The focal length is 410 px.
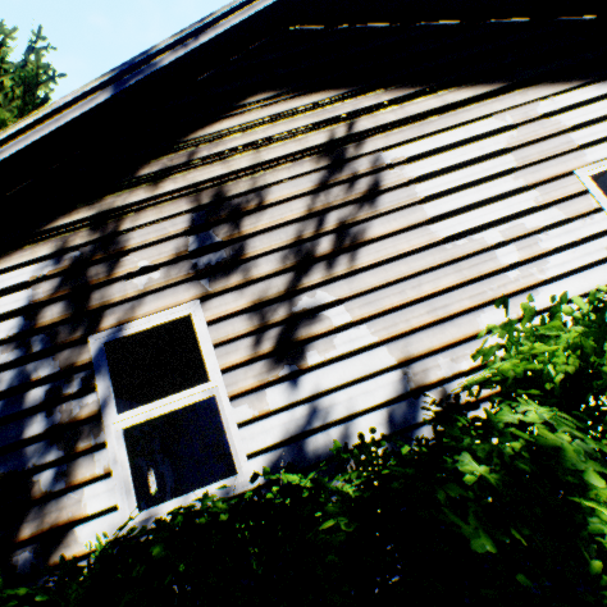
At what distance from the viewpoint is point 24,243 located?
3.81 metres

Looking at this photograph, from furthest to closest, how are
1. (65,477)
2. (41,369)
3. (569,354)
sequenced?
(41,369) → (65,477) → (569,354)

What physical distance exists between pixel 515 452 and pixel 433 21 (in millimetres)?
5183

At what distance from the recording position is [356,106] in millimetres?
4502

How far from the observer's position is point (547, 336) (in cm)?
235

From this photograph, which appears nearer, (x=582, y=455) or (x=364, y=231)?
(x=582, y=455)

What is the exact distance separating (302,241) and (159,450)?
30.2ft

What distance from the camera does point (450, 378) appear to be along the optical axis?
366 cm

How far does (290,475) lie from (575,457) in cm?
152

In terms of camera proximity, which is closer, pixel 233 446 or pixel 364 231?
pixel 233 446

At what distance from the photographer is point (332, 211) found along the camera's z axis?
408cm

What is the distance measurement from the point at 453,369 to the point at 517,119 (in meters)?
2.90

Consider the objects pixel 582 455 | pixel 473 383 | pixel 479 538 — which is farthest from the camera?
pixel 473 383

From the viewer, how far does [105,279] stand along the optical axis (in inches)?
147

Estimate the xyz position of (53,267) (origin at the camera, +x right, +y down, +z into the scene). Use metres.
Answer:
(-2.44, -0.35, 3.75)

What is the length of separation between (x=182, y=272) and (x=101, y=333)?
2.96 feet

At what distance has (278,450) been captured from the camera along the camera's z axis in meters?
3.41

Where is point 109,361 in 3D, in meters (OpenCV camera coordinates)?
(-3.19, 0.95, 6.57)

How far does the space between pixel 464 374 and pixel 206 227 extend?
105 inches

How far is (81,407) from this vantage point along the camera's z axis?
11.2 feet

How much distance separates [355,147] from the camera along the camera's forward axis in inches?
170

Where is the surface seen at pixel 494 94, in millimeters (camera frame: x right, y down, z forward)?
(2145, -2371, 4634)

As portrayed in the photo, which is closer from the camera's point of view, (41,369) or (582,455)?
(582,455)
